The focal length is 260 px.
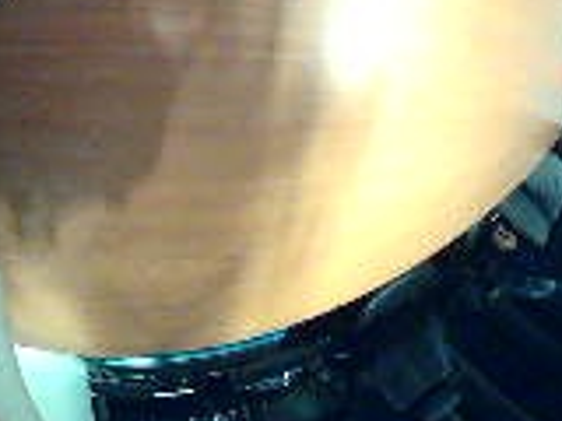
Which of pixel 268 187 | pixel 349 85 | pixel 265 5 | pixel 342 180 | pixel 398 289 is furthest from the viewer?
pixel 398 289

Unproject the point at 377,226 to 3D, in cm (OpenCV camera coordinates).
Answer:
(7.6, 1.6, 21.2)

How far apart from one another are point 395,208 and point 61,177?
0.704 ft

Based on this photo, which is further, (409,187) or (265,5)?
(409,187)

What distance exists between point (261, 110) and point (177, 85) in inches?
1.40

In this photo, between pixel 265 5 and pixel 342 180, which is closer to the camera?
pixel 265 5

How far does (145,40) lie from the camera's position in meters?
0.065

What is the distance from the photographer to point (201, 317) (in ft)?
0.656

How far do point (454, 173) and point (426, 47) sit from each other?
157 millimetres

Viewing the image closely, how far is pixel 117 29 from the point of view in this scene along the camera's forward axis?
0.195ft

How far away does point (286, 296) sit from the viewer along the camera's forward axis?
0.225 meters

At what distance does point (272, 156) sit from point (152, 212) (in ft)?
0.197

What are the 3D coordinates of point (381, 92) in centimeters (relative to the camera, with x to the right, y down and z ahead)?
(5.3, -5.7, 12.1)

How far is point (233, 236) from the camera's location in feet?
0.482

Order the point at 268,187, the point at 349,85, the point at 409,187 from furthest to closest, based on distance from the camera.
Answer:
the point at 409,187
the point at 268,187
the point at 349,85

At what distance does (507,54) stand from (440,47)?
4.96 inches

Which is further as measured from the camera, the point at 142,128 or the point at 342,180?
the point at 342,180

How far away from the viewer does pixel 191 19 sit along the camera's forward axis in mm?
66

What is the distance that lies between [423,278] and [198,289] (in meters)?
1.609

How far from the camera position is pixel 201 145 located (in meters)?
0.101

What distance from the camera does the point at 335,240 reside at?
0.195 m

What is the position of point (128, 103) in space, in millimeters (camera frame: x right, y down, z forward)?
(-54, -33, 78)

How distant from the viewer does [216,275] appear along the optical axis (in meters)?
0.166
